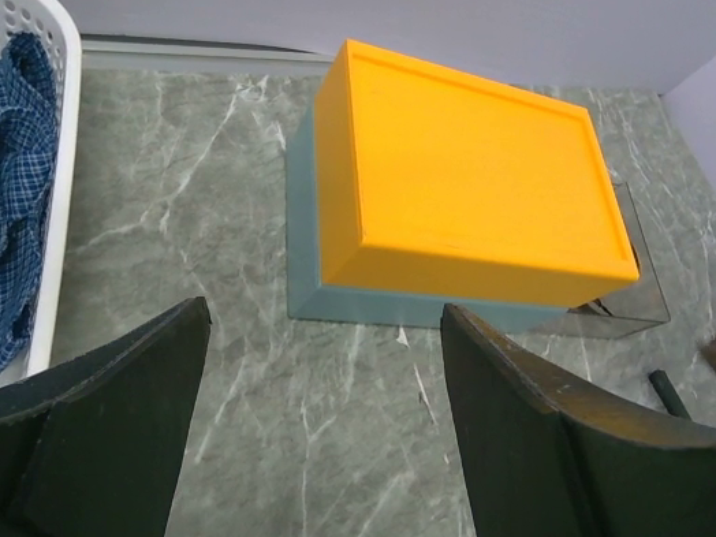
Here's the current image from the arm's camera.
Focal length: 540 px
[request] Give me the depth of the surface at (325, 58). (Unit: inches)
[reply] approximately 23.2 inches
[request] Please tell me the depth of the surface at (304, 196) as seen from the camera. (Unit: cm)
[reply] approximately 43.0 centimeters
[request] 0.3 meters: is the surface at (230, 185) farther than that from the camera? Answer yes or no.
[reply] yes
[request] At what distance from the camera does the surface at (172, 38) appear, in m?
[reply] approximately 0.516 meters
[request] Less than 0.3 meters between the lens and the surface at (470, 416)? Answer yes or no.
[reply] yes
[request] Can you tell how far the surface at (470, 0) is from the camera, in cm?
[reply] approximately 56.6 centimeters
